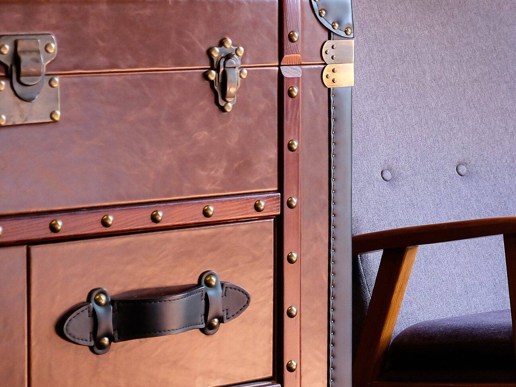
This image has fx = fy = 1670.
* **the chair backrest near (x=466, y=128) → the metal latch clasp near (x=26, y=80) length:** 96 cm
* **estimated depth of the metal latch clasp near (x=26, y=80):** 207 cm
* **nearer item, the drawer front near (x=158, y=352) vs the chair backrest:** the drawer front
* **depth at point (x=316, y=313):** 231 cm
